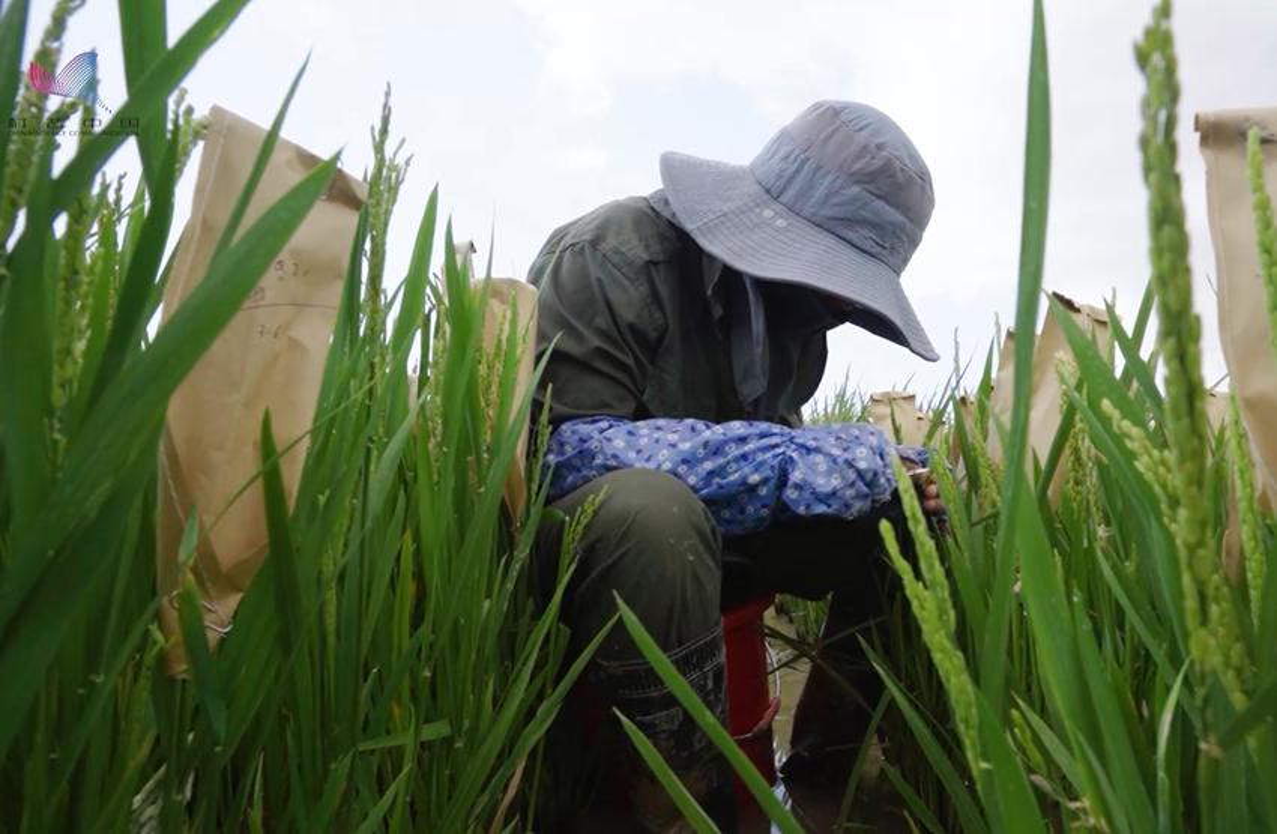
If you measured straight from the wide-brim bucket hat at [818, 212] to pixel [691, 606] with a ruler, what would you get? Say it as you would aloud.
Forty-three centimetres.

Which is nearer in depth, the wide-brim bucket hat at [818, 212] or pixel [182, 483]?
Pixel [182, 483].

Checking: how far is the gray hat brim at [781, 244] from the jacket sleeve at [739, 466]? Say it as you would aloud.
Twenty-three centimetres.

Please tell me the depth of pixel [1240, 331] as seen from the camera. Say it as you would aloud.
Sixty-three centimetres.

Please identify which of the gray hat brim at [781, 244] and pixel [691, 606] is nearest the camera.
Pixel [691, 606].

